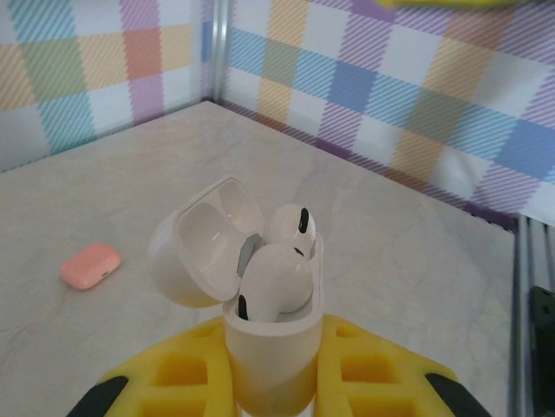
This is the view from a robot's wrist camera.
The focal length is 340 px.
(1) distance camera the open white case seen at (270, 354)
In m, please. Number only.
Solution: 0.062
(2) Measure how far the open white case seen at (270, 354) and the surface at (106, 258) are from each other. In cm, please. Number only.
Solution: 37.9
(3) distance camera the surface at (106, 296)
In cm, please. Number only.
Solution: 37.2
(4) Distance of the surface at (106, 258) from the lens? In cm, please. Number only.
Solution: 38.9
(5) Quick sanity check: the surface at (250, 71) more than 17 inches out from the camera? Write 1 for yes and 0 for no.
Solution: 1
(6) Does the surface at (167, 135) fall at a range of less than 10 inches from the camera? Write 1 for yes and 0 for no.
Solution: 0
